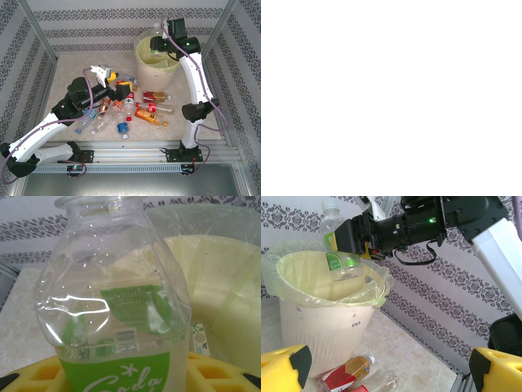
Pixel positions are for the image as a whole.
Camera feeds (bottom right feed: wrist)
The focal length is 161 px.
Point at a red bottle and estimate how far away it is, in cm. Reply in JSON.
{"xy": [344, 373], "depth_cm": 44.0}
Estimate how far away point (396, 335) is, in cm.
74.8
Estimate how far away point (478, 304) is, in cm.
63.6
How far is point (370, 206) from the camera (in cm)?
29.4
